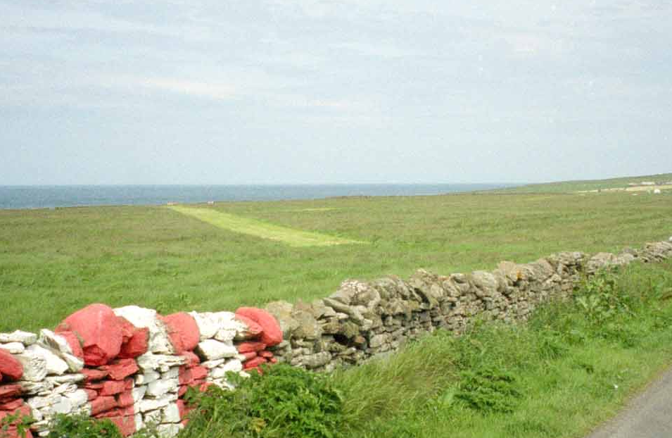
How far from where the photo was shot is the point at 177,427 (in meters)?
6.75

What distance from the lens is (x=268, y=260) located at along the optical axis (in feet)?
99.1

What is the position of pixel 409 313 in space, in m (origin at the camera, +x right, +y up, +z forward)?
(1.08, -1.37, 10.57)

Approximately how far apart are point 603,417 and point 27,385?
6.13 meters

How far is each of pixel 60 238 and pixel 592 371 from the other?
3695 cm

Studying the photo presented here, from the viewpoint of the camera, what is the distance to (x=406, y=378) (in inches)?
355

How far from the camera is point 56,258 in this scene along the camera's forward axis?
102ft

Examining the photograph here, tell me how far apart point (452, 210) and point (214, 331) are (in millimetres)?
71801

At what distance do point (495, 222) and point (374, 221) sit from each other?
9.73 meters

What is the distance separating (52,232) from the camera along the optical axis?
46966 mm

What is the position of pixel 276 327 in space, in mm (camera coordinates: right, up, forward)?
(-638, -1172, 7982)

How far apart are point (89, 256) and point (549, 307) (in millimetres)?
22632

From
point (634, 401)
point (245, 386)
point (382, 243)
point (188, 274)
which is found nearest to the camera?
point (245, 386)

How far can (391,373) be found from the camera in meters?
8.79

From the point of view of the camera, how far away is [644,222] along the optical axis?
5896 cm

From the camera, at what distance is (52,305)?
18295mm

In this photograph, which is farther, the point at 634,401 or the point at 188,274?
the point at 188,274

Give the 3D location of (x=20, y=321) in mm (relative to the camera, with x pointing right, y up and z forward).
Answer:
(-6691, -2198, 16090)

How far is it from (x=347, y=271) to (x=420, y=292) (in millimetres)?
15051

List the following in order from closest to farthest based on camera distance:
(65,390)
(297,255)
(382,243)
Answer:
(65,390) < (297,255) < (382,243)

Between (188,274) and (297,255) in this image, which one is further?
(297,255)

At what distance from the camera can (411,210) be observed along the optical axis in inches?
3087
